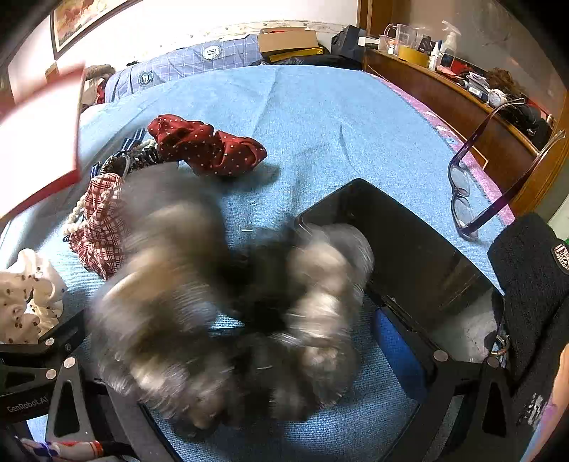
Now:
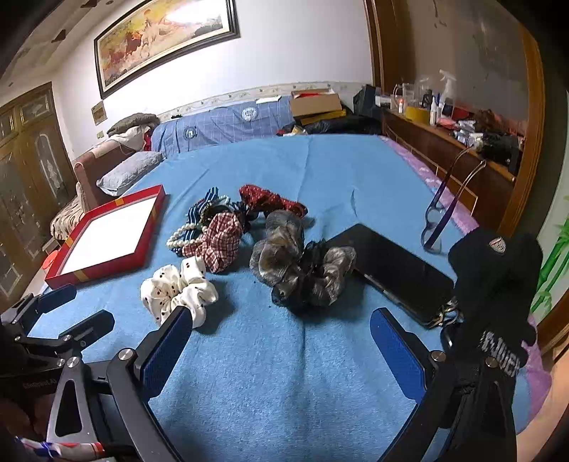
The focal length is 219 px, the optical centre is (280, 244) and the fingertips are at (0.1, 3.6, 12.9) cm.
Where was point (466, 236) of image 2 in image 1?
[510, 227]
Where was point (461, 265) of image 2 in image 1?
[509, 277]
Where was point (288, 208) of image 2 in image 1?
[228, 150]
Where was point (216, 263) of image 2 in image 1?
[103, 268]
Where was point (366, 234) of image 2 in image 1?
[377, 201]
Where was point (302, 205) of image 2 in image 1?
[257, 143]
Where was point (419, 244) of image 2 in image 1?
[451, 222]
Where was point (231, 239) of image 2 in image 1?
[111, 226]
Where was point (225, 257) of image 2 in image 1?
[112, 257]
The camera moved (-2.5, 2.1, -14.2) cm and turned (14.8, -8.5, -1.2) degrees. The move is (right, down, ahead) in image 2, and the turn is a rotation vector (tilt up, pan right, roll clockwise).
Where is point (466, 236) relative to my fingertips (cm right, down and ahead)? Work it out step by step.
Same point in image 1: (510, 227)
Lens distortion: too large to triangulate
Depth: about 21.5 cm
Right of the camera: about 25.2 cm
Down from the camera: about -1.1 cm
From the fingertips = (right, down, depth) - fingertips = (25.2, -1.1, 21.5) - (0.1, 3.6, 12.9) = (25.1, -4.7, 8.6) cm
Between the fingers? no
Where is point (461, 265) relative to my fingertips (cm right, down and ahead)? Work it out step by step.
Same point in image 1: (509, 277)
Lens distortion: too large to triangulate
Depth: about 20.4 cm
Right of the camera: about 22.7 cm
Down from the camera: about 2.6 cm
From the fingertips = (right, down, depth) - fingertips = (22.7, 2.6, 20.4) - (0.1, 3.6, 12.9) = (22.6, -1.0, 7.5) cm
Between the fingers? no
